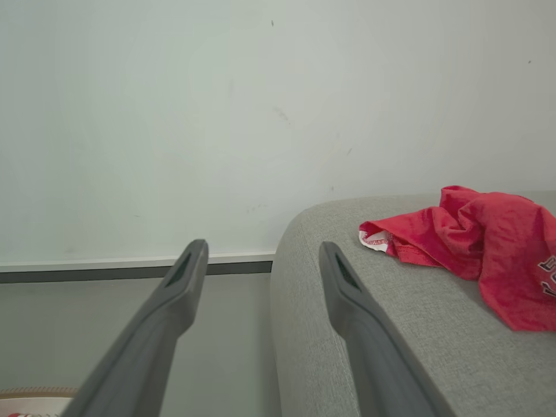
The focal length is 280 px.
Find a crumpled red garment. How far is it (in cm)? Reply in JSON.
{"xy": [504, 261], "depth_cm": 21.6}
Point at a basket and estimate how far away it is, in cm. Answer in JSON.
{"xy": [2, 400], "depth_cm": 37.5}
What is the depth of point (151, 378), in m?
0.064
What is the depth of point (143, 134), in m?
0.598
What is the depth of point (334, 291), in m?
0.086
